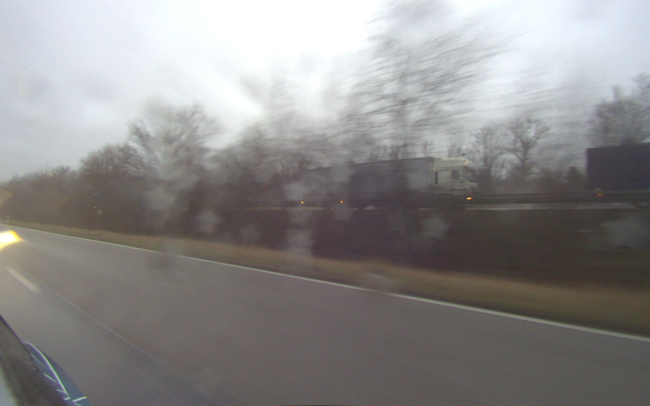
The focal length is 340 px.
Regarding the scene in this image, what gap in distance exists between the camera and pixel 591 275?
7839 mm

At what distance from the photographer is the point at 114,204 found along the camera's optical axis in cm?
2815

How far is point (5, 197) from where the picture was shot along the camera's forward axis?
243 ft

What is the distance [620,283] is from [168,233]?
66.4ft

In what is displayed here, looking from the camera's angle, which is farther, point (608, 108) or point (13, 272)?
point (608, 108)

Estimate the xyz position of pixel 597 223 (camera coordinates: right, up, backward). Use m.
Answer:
(6.73, -0.52, -8.21)

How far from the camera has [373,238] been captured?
37.3ft

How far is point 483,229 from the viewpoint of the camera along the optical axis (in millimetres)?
9848

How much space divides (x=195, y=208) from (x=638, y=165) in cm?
2093

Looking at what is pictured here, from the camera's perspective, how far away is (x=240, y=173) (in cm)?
1582

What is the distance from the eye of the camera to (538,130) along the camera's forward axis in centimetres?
1208

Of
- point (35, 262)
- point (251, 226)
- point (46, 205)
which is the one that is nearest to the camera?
point (35, 262)

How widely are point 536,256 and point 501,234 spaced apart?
1003 mm

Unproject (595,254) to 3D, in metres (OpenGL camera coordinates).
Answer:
(6.60, -1.23, -8.10)

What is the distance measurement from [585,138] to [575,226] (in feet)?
14.4

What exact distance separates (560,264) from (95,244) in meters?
17.5

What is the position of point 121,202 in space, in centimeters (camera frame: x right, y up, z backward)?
(-1732, -4, -2941)

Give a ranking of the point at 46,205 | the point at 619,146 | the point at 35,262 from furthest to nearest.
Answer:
1. the point at 46,205
2. the point at 619,146
3. the point at 35,262

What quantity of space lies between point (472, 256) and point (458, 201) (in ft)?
5.97

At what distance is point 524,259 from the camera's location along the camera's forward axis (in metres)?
8.63

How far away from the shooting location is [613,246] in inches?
319

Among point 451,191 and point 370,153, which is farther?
point 370,153

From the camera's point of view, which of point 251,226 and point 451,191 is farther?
point 251,226
